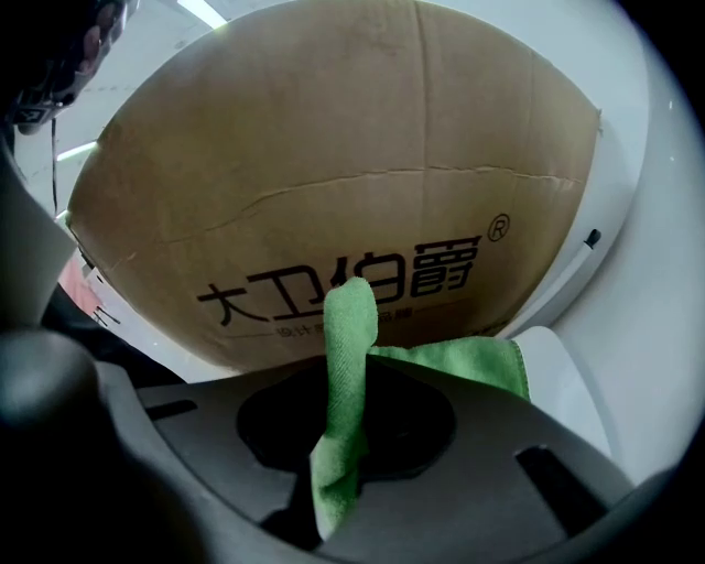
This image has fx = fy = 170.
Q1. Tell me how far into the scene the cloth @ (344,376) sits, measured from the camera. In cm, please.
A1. 8.4 cm

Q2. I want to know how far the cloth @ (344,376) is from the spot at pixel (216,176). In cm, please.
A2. 15.9 cm

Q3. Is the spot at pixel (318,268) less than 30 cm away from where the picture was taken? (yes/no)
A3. Yes

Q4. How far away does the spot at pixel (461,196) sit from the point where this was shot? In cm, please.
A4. 12.0 cm

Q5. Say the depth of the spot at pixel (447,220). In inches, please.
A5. 5.3 in

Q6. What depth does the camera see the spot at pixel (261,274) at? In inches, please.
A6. 6.0 in

